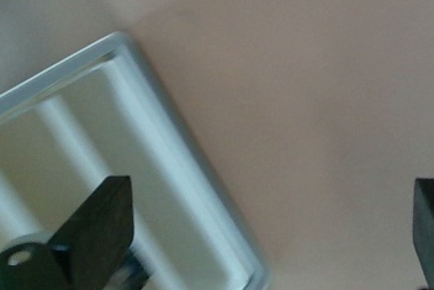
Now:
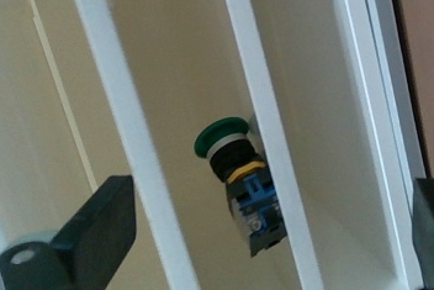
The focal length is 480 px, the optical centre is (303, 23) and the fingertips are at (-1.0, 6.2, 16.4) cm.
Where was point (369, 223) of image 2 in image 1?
[207, 258]
